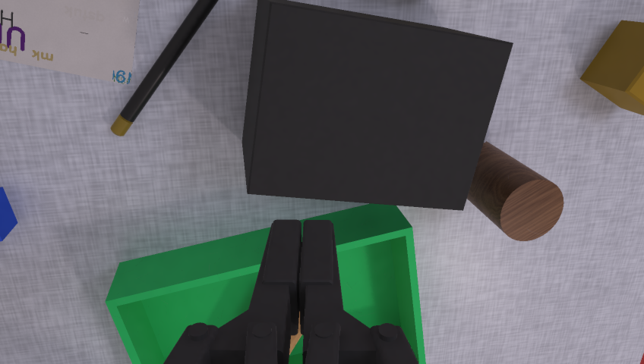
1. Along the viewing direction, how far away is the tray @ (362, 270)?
I'd estimate 35.0 centimeters.
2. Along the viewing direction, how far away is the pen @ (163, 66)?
I'd estimate 26.6 centimeters.
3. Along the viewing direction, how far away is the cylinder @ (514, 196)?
I'd estimate 26.4 centimeters.
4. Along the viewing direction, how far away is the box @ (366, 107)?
I'd estimate 22.0 centimeters.
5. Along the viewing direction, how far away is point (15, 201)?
I'd estimate 28.9 centimeters.
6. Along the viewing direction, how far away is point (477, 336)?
I'd estimate 40.1 centimeters.
